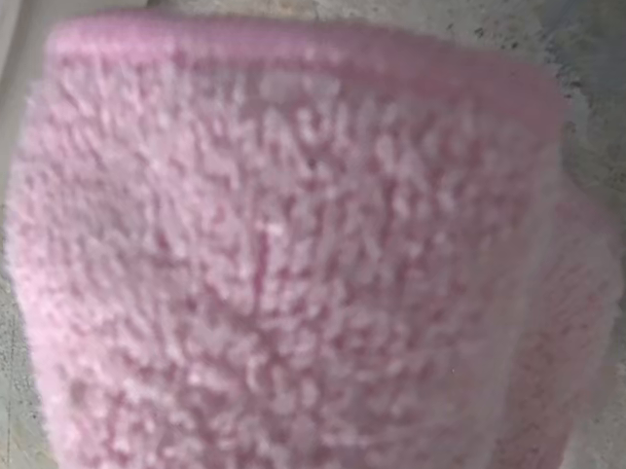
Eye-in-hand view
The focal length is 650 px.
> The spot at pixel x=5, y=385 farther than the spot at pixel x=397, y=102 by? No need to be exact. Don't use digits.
twenty-three centimetres
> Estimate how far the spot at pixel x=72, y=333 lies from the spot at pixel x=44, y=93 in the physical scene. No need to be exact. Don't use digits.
two centimetres
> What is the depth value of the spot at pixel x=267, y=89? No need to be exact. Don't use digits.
six centimetres
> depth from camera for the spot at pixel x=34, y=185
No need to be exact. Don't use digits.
six centimetres
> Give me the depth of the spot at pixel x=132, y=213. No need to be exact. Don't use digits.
six centimetres
